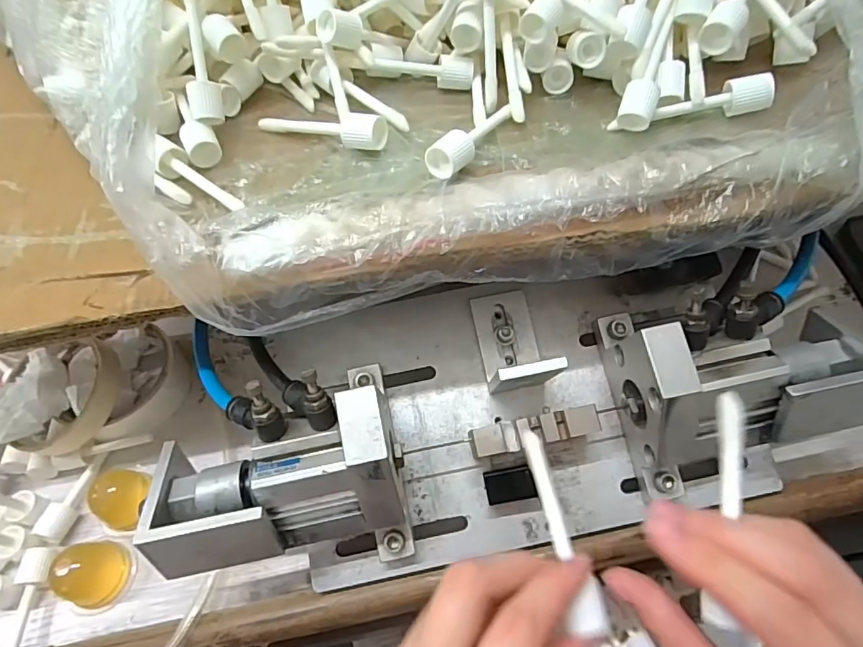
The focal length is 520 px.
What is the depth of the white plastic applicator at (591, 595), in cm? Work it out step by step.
Edges: (537, 435), (588, 639)
Real size ≈ 9.0 cm
Size in the image = sqrt((588 - 537)^2 + (639 - 435)^2) = 210 px
Distance = focal length * real size / size in the image = 520 * 9.0 / 210 = 22.3 cm
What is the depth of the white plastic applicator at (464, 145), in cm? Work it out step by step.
Edges: (428, 171), (510, 107)
Real size ≈ 5.7 cm
Size in the image = sqrt((510 - 428)^2 + (171 - 107)^2) = 104 px
Distance = focal length * real size / size in the image = 520 * 5.7 / 104 = 28.5 cm
